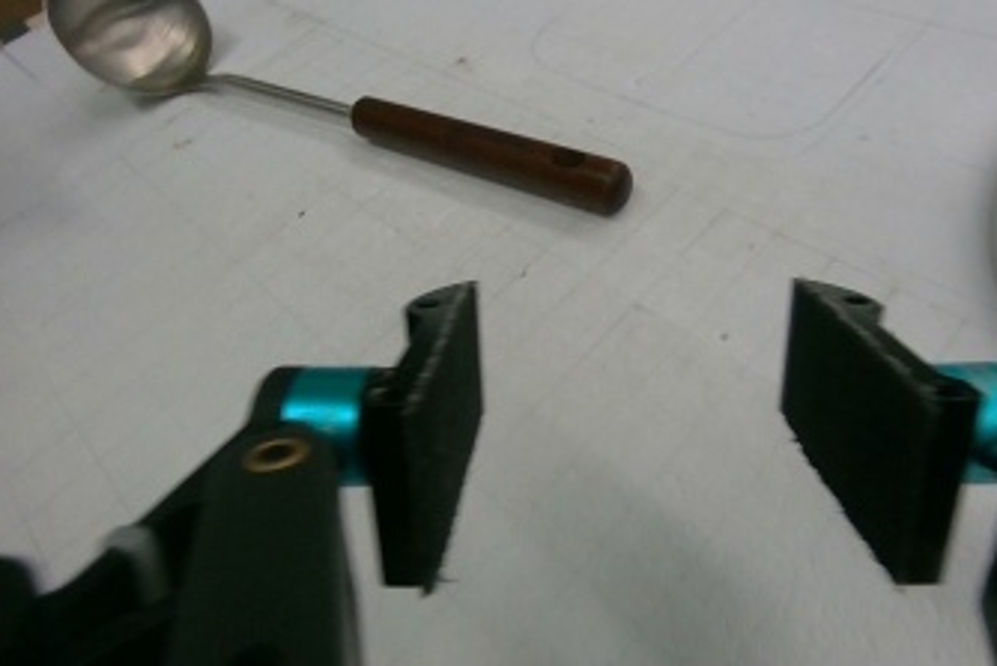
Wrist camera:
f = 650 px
The breadth of the handle at [583, 180] is about 2 cm.
The camera sees the handle at [583, 180] at a depth of 22 cm.
Along the camera's viewing axis, the whole ladle at [129, 25] is 32 cm out.
